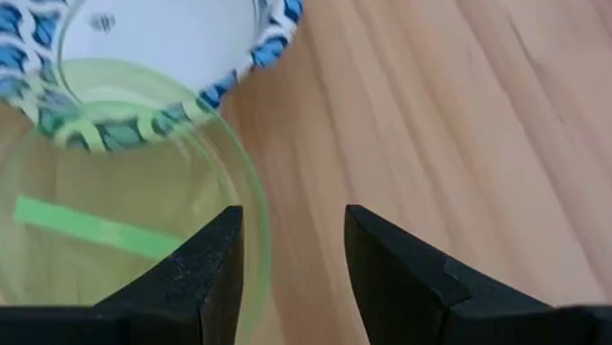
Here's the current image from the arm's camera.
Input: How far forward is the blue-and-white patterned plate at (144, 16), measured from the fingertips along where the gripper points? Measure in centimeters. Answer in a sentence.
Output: Along where the gripper points, the separation between its tips and the blue-and-white patterned plate at (144, 16) is 18.5 cm.
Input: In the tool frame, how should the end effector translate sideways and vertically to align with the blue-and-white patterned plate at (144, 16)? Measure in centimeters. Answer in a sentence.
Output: The in-plane displacement from the gripper axis to the blue-and-white patterned plate at (144, 16) amounts to 8.7 cm left and 4.4 cm up.
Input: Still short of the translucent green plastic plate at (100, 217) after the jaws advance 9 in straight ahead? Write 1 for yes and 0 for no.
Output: 0
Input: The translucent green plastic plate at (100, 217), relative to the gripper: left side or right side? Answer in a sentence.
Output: From the hand's current position, the translucent green plastic plate at (100, 217) is to the left.
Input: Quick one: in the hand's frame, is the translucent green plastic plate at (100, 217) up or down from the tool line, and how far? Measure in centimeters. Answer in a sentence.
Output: For the arm to point straight at the translucent green plastic plate at (100, 217), its up/down shift in the gripper's frame is 5.5 cm down.
